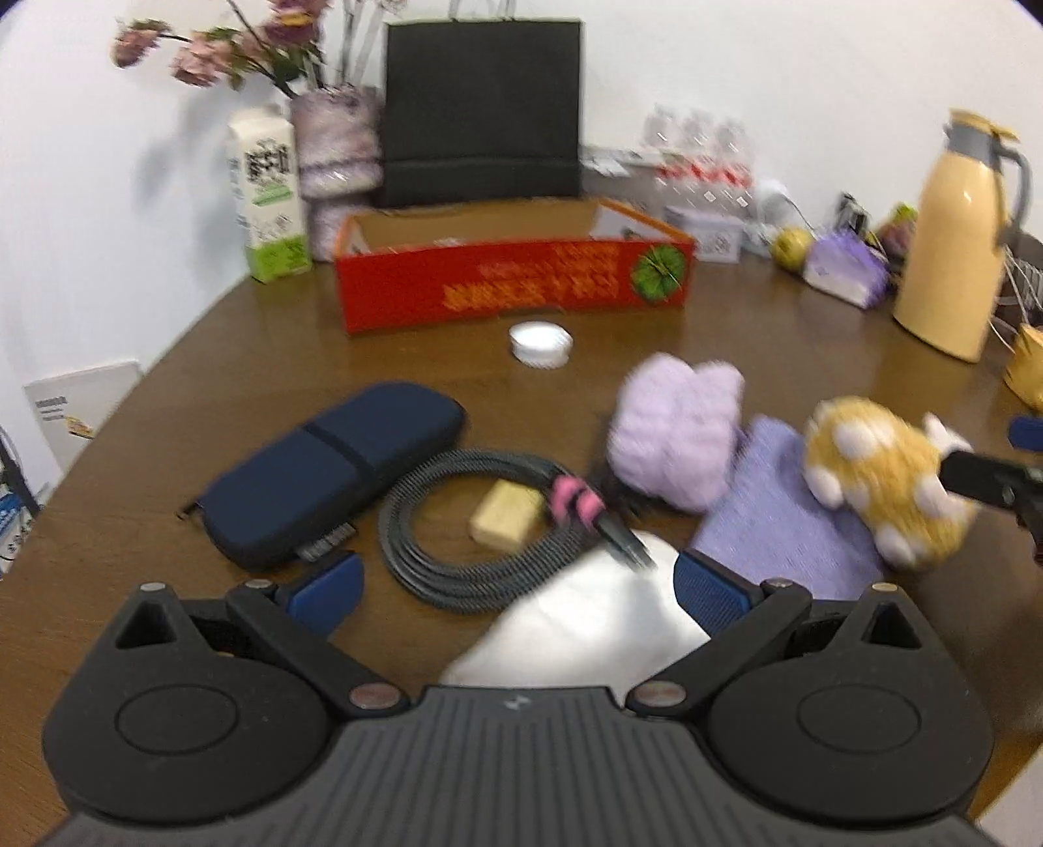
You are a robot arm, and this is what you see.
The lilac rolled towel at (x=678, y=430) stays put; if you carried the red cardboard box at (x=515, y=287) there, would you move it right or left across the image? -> right
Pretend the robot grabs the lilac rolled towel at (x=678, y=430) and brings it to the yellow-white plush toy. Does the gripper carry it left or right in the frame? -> right
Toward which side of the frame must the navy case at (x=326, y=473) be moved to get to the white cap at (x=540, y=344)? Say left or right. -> right
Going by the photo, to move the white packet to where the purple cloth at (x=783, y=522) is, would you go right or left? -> right
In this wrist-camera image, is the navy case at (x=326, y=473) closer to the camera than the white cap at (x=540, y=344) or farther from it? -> closer
